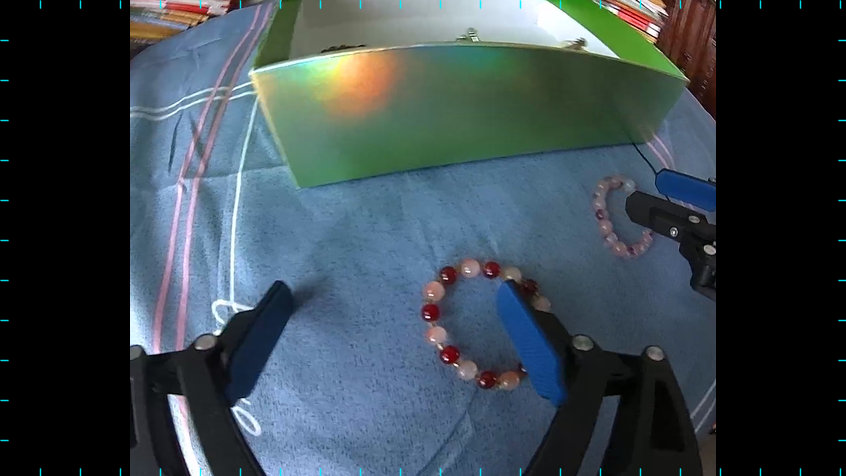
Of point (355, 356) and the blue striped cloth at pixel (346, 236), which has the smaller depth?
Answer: Point (355, 356)
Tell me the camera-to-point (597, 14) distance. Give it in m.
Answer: 0.175 m
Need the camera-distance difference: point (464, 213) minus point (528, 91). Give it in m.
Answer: 0.030 m
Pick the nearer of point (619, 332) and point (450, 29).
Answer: Point (619, 332)
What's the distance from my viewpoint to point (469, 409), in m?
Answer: 0.103 m
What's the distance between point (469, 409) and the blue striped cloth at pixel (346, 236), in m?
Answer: 0.094 m
